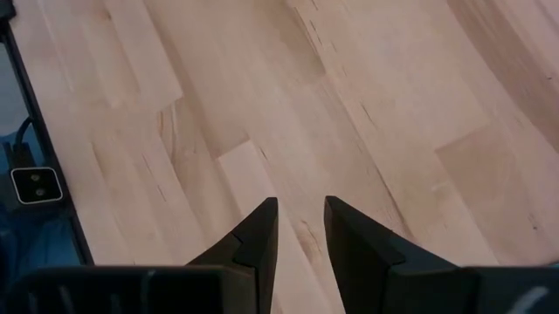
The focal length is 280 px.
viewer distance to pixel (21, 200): 29.7 cm
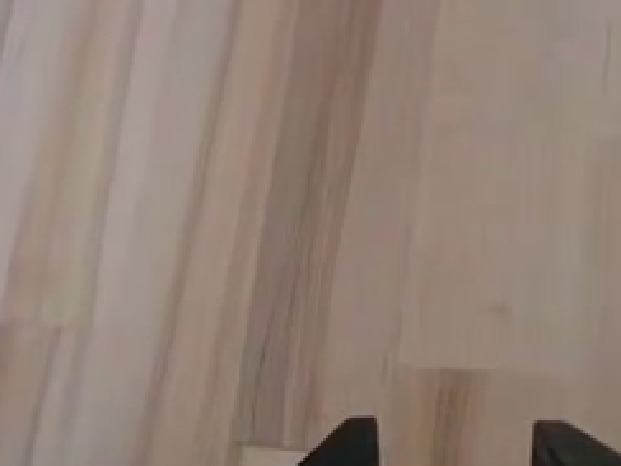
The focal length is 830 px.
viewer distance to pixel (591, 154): 21.9 cm
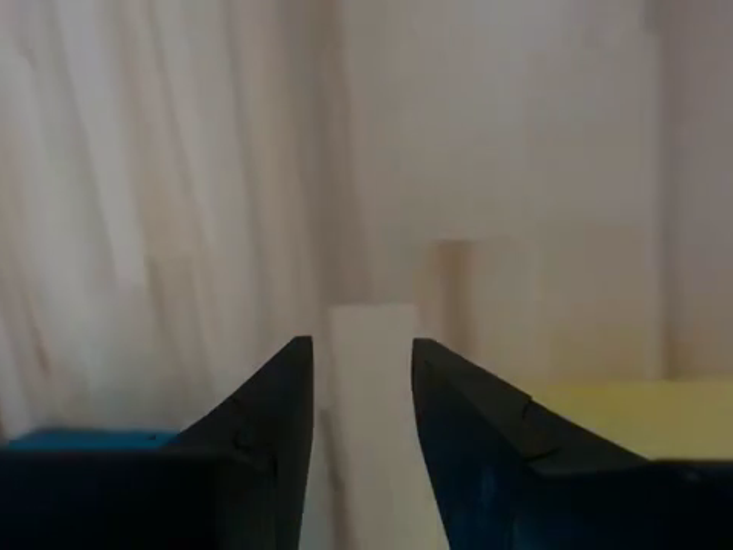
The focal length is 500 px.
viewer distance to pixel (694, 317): 19.5 cm
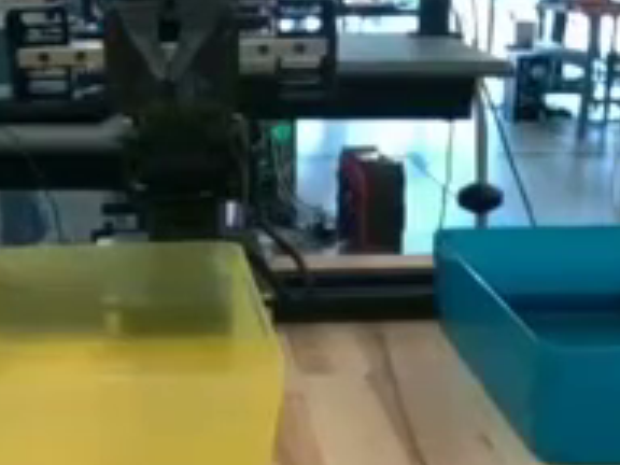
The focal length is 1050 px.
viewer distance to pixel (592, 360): 52.6 cm
